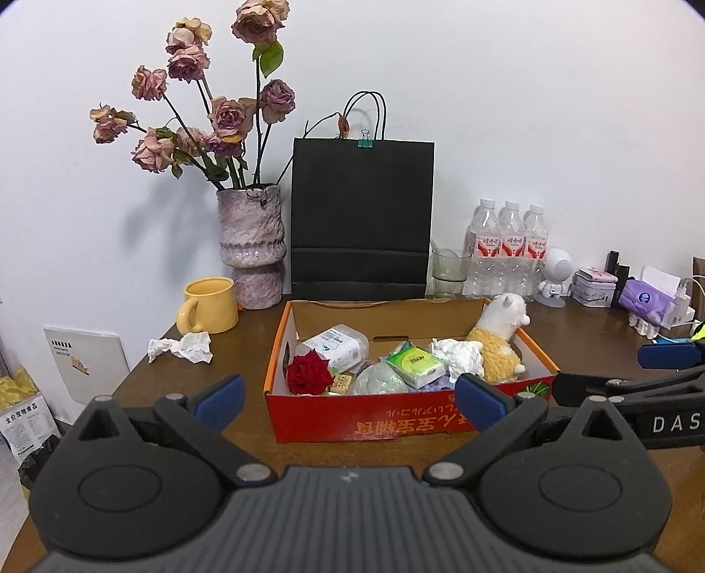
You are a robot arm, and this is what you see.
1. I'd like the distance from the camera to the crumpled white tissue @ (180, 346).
480 millimeters.
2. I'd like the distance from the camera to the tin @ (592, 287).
666 millimeters.
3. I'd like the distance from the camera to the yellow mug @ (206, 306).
534 millimeters.
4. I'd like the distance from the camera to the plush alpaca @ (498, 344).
412 millimeters.
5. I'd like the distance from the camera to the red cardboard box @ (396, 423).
325 millimeters.
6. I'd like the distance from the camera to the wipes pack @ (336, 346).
443 millimeters.
